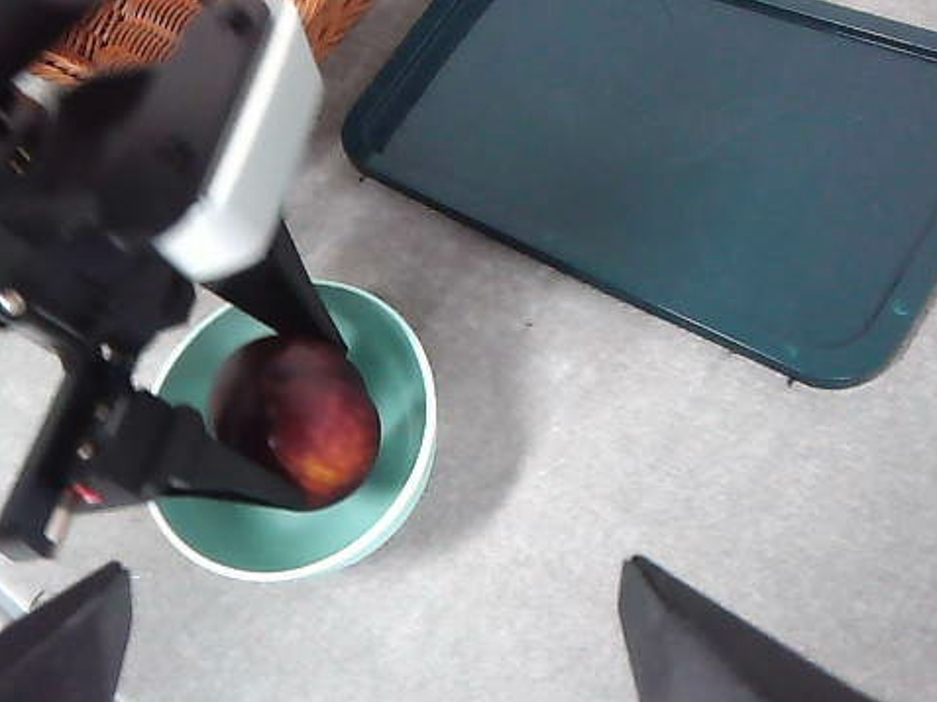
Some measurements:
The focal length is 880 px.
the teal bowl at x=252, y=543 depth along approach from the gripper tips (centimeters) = 18.8
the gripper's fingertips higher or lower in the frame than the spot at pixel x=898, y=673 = higher
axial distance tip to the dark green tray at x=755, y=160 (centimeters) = 27.8
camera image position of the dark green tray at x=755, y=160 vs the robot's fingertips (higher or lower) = higher
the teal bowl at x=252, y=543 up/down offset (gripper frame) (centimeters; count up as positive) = -11.1
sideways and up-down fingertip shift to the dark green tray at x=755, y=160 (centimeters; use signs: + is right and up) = 16.0, 2.1
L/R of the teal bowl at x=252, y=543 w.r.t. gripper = left
